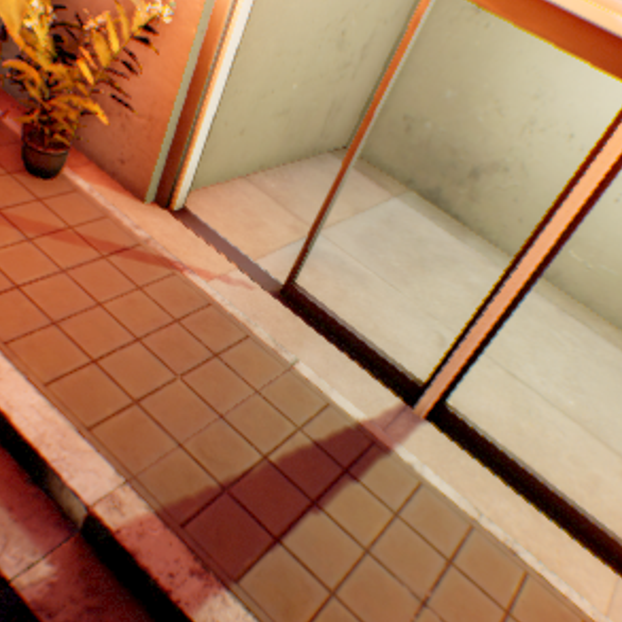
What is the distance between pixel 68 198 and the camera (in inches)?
185

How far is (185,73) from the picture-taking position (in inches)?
175

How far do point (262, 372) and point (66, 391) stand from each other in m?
1.20

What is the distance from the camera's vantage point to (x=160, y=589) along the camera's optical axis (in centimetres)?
291

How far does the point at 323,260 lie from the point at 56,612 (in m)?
3.32

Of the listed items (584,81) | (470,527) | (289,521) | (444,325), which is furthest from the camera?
(584,81)

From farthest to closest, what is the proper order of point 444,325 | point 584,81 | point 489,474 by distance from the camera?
point 584,81, point 444,325, point 489,474

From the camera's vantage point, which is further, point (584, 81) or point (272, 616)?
point (584, 81)

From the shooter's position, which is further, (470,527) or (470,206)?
(470,206)

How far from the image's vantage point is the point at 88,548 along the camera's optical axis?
3081 mm

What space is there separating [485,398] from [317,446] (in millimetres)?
1561

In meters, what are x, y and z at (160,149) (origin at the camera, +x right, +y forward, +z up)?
(-1.10, 4.76, 1.16)

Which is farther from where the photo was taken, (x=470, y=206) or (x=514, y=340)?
(x=470, y=206)

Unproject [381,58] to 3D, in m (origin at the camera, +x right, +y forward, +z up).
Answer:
(0.67, 6.75, 2.52)

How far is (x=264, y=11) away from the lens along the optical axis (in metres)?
4.71

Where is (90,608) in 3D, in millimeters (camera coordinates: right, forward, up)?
(-958, 2900, -1273)

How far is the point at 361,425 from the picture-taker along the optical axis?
4172 millimetres

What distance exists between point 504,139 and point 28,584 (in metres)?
5.53

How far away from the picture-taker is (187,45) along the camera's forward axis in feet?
14.2

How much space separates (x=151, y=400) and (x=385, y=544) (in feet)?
4.68

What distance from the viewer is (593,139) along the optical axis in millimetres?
6157

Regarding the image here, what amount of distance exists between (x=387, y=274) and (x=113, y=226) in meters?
2.27

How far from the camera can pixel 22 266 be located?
13.1 feet
